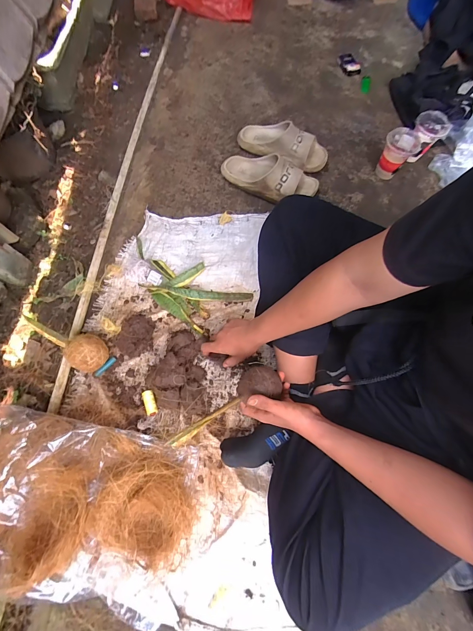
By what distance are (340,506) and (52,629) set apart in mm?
571

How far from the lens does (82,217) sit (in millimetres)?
851

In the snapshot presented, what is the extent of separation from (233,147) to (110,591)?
3.847 ft

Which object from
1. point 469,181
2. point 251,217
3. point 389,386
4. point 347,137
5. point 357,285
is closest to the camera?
point 469,181

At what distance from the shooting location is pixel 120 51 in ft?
3.567

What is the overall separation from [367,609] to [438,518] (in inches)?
6.06

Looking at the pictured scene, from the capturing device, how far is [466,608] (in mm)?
524

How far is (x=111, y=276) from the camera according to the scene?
0.770 m

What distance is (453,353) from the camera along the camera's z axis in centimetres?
34.8

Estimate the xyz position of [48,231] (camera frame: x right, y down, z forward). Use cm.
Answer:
(-53.7, -24.0, 81.7)

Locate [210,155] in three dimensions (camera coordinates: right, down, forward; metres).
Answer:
(-0.085, -0.533, 0.955)

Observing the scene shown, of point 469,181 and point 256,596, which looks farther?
point 256,596

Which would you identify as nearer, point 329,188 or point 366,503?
point 366,503

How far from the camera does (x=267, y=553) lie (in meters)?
0.550

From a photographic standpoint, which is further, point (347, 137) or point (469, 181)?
point (347, 137)

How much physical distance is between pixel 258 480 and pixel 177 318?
1.350 feet

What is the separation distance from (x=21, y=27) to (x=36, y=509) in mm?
963

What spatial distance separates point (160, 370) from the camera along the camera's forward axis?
635 mm

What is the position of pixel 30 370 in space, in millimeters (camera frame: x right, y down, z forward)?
(-492, 132, 684)

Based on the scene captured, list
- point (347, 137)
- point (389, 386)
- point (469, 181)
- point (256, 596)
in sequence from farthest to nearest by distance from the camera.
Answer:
1. point (347, 137)
2. point (256, 596)
3. point (389, 386)
4. point (469, 181)

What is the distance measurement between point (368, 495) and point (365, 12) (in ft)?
6.721

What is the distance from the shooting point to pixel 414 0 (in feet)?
4.396

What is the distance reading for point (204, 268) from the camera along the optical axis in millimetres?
783
